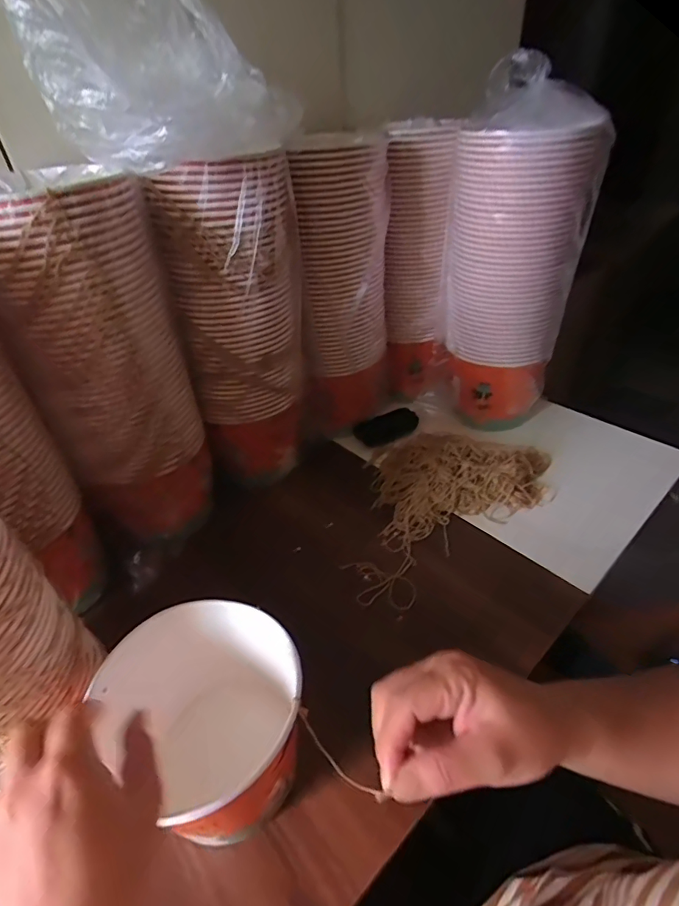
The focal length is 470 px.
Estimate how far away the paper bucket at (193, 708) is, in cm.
40.3
